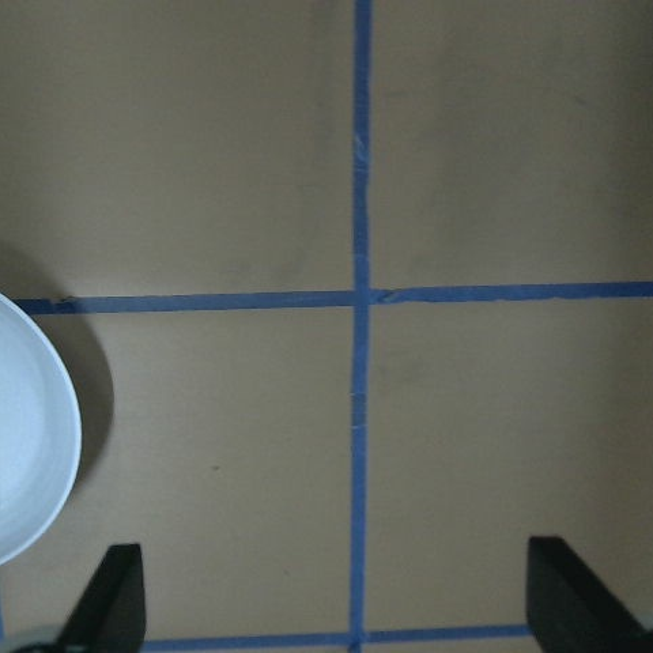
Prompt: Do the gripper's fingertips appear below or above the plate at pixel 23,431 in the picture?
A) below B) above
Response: A

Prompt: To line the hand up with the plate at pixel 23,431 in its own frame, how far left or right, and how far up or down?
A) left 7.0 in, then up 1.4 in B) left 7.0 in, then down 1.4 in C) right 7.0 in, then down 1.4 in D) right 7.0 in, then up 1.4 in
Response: B

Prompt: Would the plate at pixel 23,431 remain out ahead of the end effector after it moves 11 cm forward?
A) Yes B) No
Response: A

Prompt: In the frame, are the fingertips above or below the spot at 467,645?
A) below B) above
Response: B

